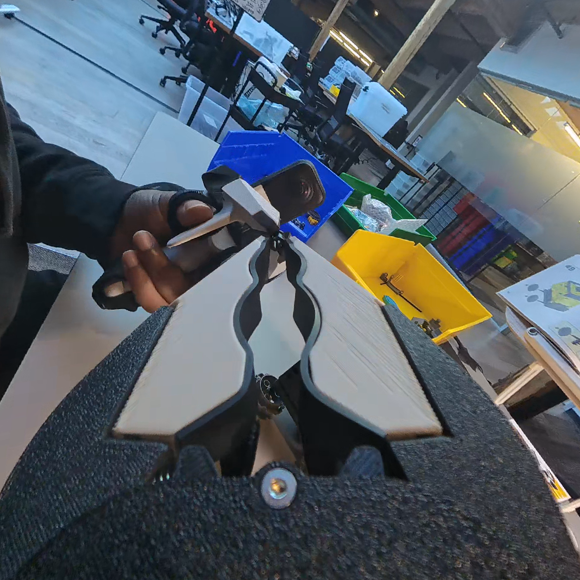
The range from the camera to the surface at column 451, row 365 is 8.0cm.
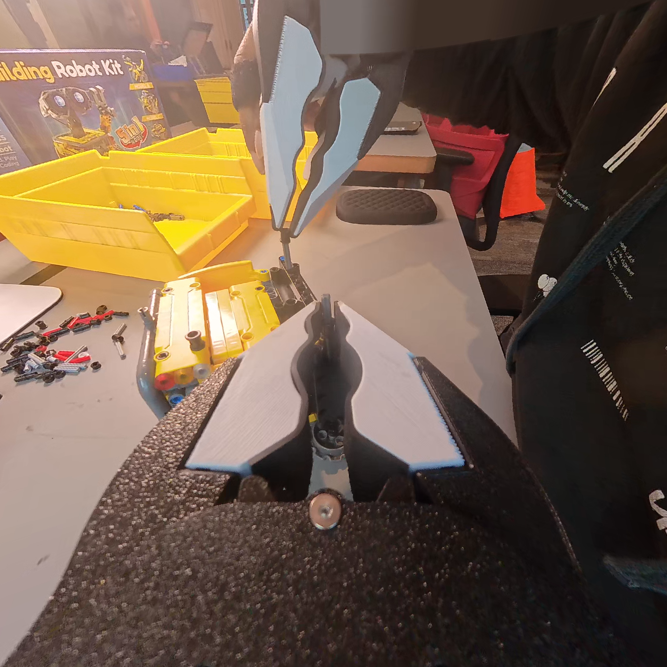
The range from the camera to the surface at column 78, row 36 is 46.0cm.
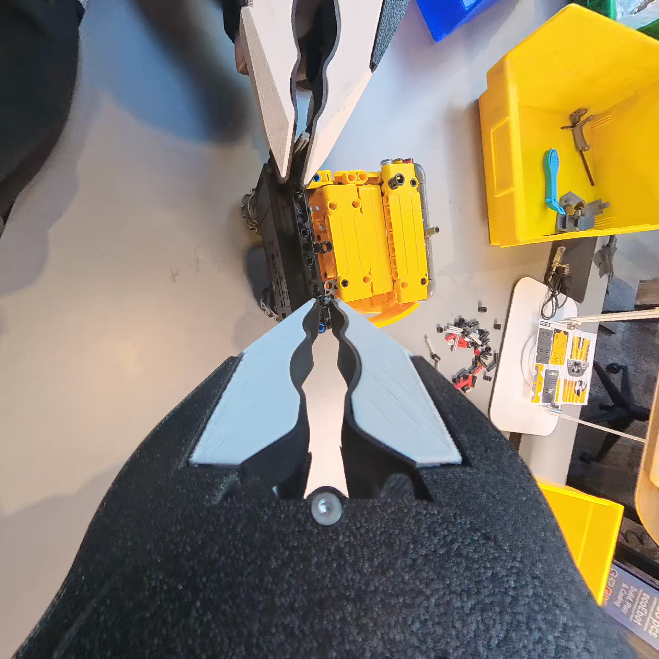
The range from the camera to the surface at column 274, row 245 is 18.5cm.
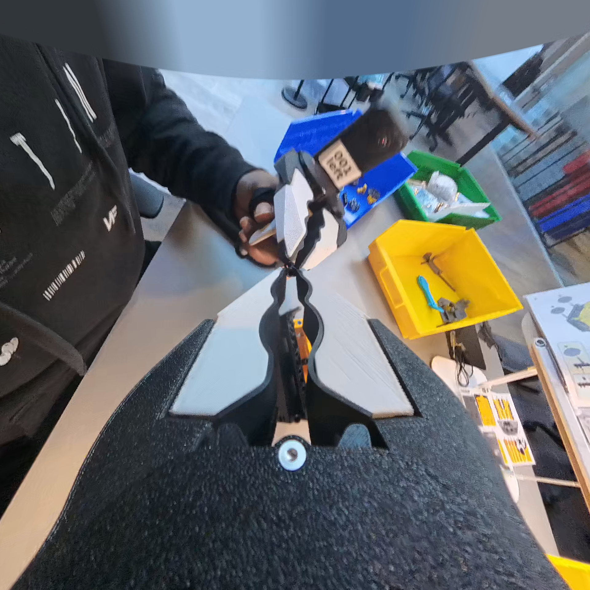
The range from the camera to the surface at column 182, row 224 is 37.5cm.
